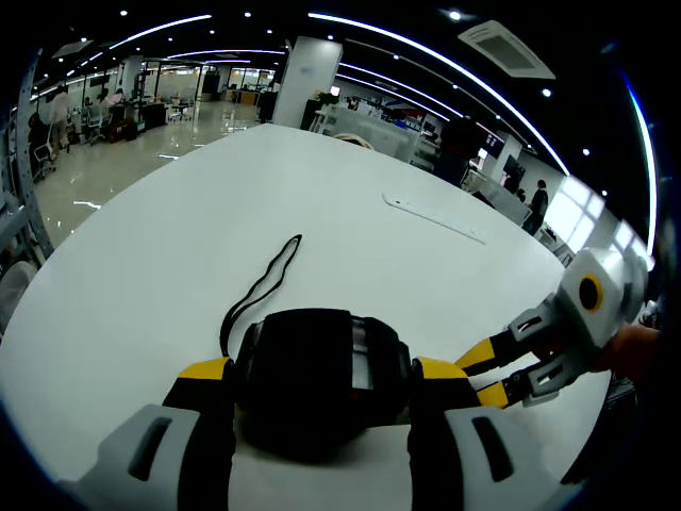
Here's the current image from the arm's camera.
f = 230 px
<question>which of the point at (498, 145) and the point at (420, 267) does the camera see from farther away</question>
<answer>the point at (498, 145)</answer>
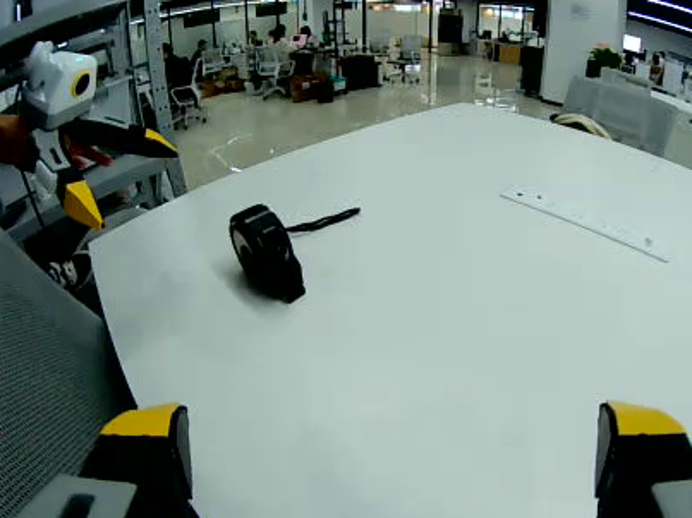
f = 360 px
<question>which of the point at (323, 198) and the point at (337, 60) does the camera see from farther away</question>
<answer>the point at (337, 60)</answer>
